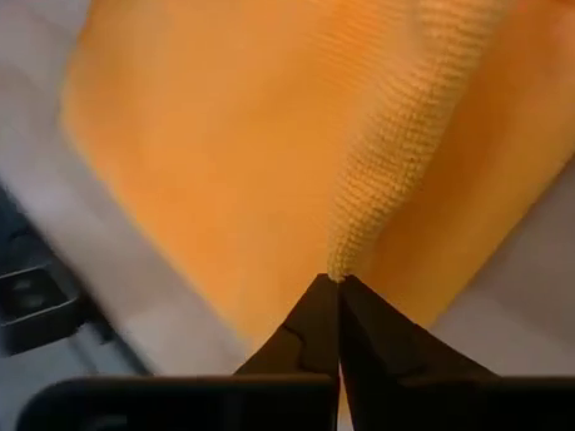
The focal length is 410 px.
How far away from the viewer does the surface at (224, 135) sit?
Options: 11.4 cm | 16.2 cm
16.2 cm
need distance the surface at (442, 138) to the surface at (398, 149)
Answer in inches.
0.5 in
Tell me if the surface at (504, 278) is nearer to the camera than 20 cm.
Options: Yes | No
Yes
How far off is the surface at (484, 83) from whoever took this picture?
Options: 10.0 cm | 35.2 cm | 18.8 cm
10.0 cm
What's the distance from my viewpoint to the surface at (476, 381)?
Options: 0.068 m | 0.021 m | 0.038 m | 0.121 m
0.038 m
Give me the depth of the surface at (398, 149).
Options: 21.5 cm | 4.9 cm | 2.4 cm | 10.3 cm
10.3 cm
